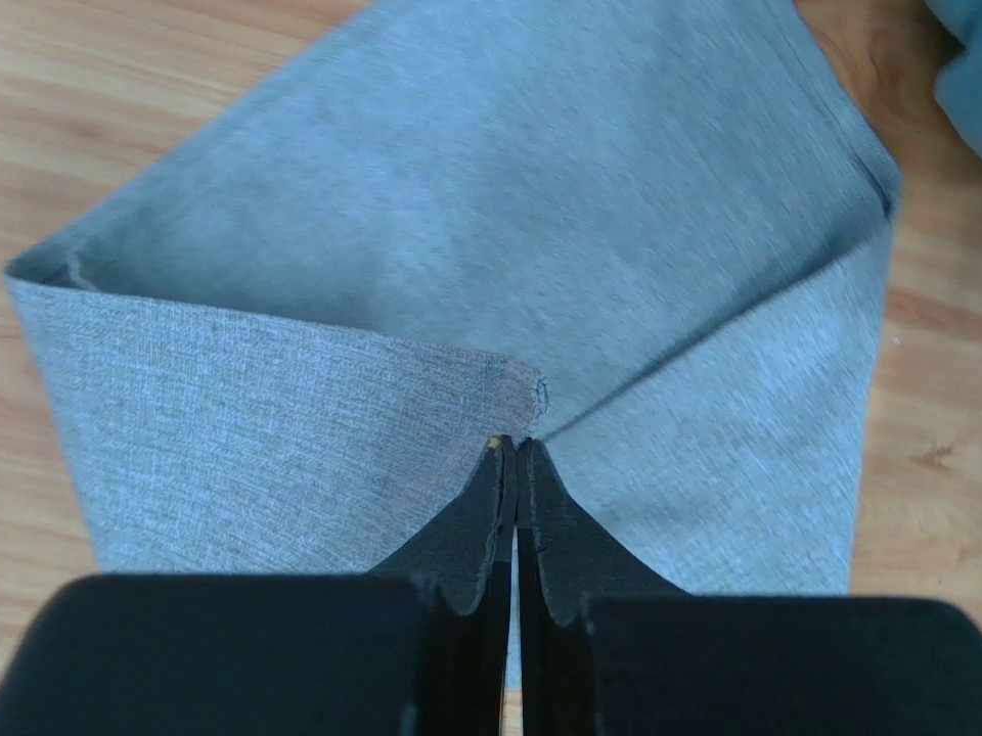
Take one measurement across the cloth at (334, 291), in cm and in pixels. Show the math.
Actual size ≈ 32.0 cm
Opposite edges: (10, 289), (883, 297)
Size in pixels = √((883 − 10)² + (297 − 289)²) = 873 px
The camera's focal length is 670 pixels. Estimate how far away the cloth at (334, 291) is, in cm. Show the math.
Distance = focal length × actual size ÷ size in pixels = 670 × 32.0 ÷ 873 = 24.6 cm
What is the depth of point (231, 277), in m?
0.237
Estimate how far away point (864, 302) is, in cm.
28.1
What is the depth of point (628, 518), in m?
0.277
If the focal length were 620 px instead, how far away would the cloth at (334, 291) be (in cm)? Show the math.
Distance = focal length × actual size ÷ size in pixels = 620 × 32.0 ÷ 873 = 22.7 cm
